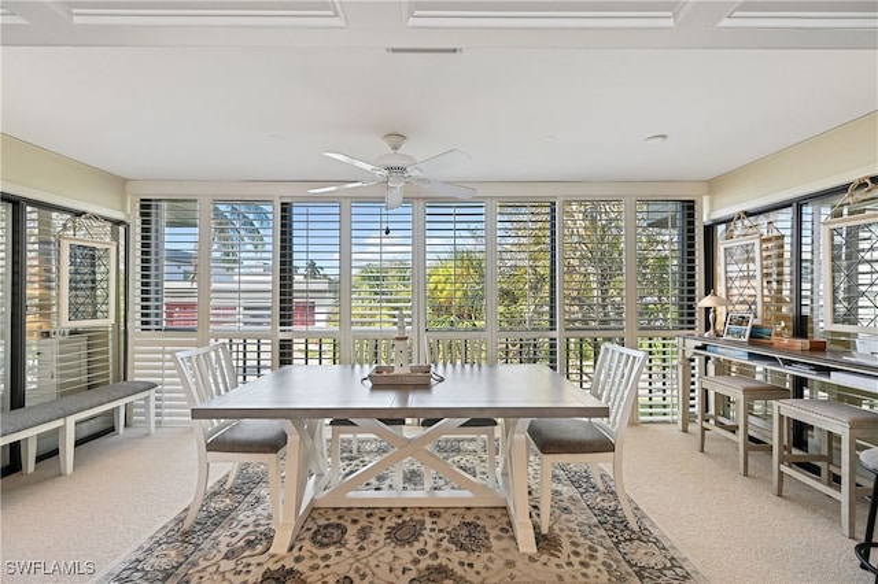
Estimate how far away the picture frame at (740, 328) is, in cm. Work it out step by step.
Endpoints: (725, 326), (752, 326)
Physical size ≈ 22.8 cm
Apparent size = 752 − 725 = 27 px
Focal length ≈ 430 px
Distance from the camera = focal length × physical size ÷ apparent size = 430 × 22.8 ÷ 27 = 363.1 cm
